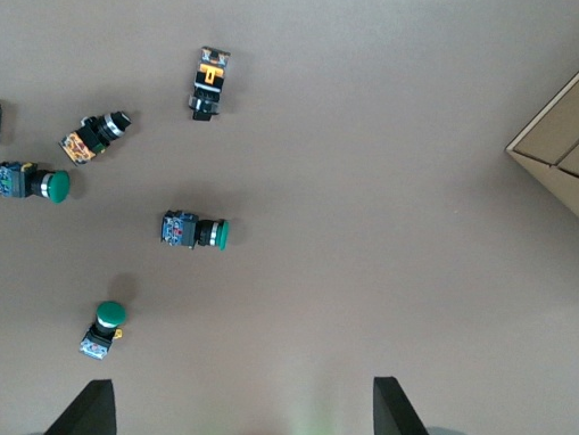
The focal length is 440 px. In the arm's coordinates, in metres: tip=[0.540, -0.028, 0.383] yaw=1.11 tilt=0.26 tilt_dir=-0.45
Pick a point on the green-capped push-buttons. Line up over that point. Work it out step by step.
Green-capped push-buttons: at (196, 232)
Spot straight below the gripper: (259, 155)
Gap right in the image: about -0.078 m
Gap up in the image: about -0.089 m
Image right, in the arm's axes = (cos(yaw), sin(yaw)) = (cos(1.11), sin(1.11)) = (0.445, 0.896)
Image up, in the arm's axes = (-sin(yaw), cos(yaw)) = (-0.896, 0.445)
Move = gap right * image right + gap up * image up = -0.078 * (0.445, 0.896) + (-0.089) * (-0.896, 0.445) = (0.045, -0.109) m
Target = tip + move = (0.540, -0.028) + (0.045, -0.109) = (0.585, -0.137) m
Length of the move = sqrt(0.045^2 + (-0.109)^2) = 0.118 m
Already lined up (within 0.02 m)? 0.118 >= 0.02, so no
